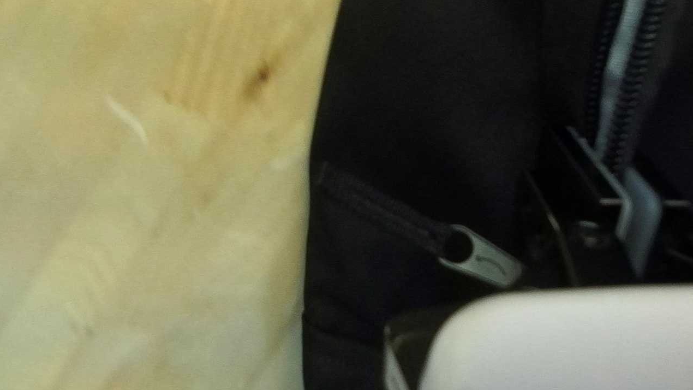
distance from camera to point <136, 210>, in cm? around 23.2 cm
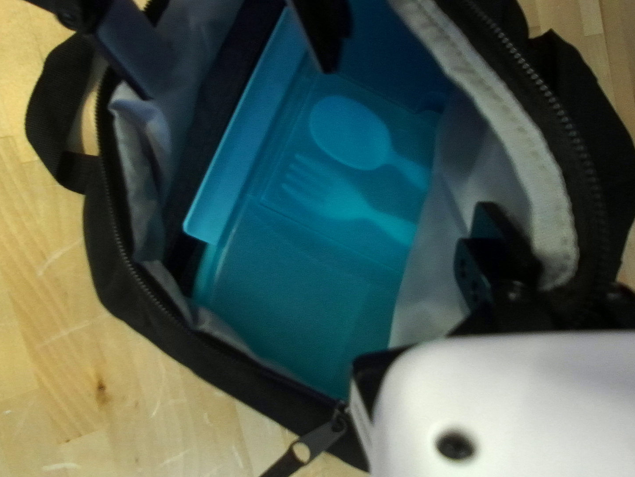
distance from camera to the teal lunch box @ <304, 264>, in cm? around 25.1 cm
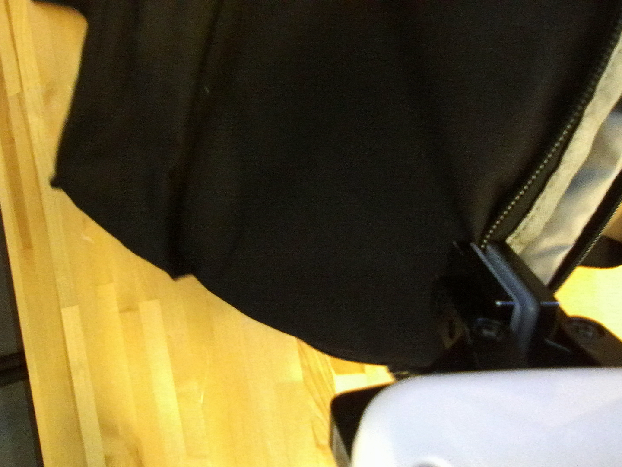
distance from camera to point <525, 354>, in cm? around 11.1 cm
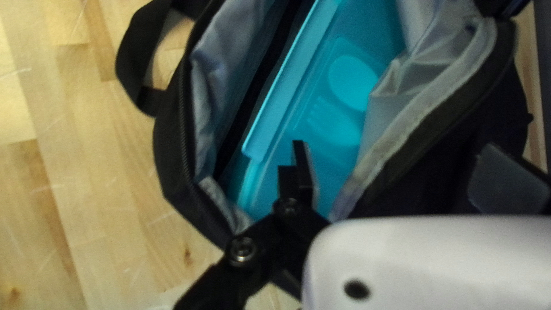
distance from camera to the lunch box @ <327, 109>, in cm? around 23.0 cm
